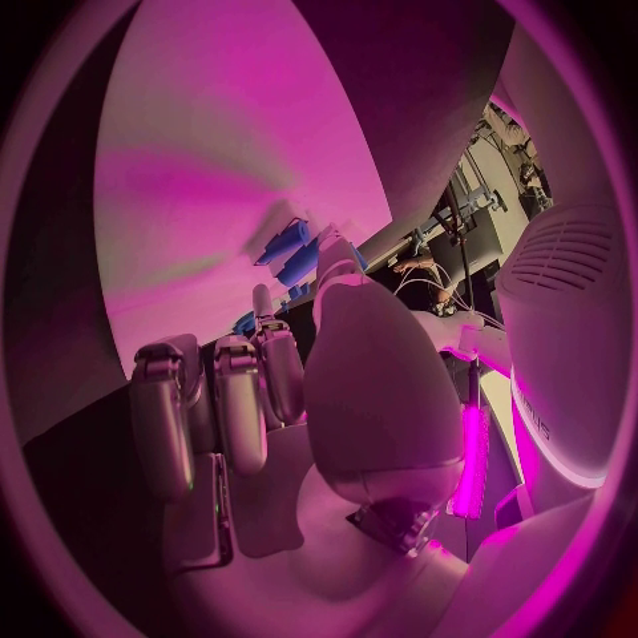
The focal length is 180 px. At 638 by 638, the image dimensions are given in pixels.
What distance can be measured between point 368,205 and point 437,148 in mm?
105

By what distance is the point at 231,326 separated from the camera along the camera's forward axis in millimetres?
350

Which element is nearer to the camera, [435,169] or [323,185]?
[323,185]

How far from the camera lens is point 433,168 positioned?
0.608 ft

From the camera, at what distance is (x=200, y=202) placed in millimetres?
74

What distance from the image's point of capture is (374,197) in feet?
0.604

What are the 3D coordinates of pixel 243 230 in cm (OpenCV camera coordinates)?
(-5.1, -5.1, 11.9)

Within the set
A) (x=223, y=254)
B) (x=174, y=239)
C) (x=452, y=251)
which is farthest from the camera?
(x=452, y=251)

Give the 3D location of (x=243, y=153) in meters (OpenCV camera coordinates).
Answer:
(-0.033, -0.062, 0.066)

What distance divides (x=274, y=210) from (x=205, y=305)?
0.416 feet

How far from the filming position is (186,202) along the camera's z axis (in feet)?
0.223

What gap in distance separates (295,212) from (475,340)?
55.8 centimetres

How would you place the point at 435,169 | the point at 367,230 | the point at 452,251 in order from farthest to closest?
1. the point at 452,251
2. the point at 367,230
3. the point at 435,169

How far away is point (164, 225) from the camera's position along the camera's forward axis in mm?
68

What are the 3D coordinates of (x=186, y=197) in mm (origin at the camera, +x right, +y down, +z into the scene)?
(-62, -47, 65)

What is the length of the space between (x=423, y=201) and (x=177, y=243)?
426 mm

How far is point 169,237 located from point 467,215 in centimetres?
159.9

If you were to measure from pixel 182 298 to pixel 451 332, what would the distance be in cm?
58.2

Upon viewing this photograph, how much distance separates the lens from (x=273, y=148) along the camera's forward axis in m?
0.073

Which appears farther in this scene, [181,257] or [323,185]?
[323,185]

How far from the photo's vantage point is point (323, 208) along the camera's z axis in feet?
0.501

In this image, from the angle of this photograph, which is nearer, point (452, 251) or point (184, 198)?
point (184, 198)

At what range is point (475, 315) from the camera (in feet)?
1.320
